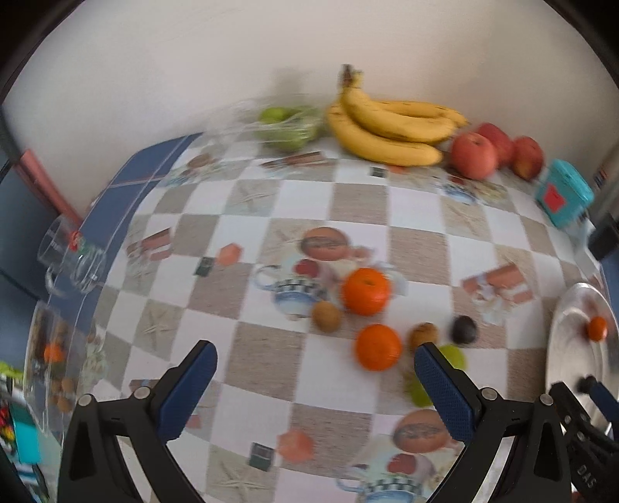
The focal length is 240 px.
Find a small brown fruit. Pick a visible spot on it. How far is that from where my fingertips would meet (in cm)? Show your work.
Where the fingertips would meet: at (313, 334), depth ~ 13.1 cm
Small brown fruit: at (325, 315), depth ~ 18.6 cm
Forward = object depth - fingertip depth = 18.6 - 13.1 = 5.5 cm
Right of the fingertips ~ 1.0 cm
Down from the fingertips ~ -0.1 cm
Total distance = sqrt(forward**2 + right**2 + down**2) = sqrt(5.5**2 + 1.0**2 + (-0.1)**2) = 5.6 cm
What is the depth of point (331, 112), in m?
0.28
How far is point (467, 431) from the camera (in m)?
0.05
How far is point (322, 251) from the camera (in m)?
0.24
